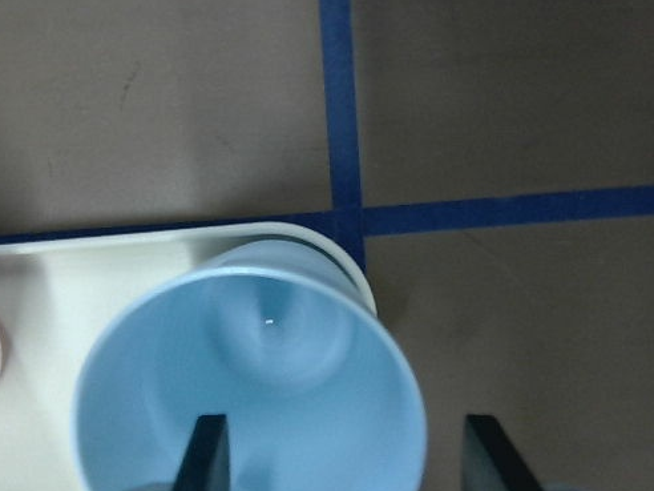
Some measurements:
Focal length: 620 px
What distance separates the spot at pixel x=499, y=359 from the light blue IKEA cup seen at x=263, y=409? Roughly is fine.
I'd say 0.08 meters.
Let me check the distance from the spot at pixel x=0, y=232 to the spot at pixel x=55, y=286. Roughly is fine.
They're about 0.03 meters apart.
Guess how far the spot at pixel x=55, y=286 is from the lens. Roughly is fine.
Somewhere near 0.21 meters.
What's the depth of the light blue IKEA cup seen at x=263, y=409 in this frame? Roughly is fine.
Roughly 0.21 meters from the viewpoint.
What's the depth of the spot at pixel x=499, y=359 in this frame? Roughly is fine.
0.22 meters.
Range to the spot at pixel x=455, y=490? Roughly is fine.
Maybe 0.23 meters.
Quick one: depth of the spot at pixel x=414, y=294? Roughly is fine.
I'd say 0.22 meters.
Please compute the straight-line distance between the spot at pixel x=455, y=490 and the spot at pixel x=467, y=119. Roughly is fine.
Just about 0.13 meters.
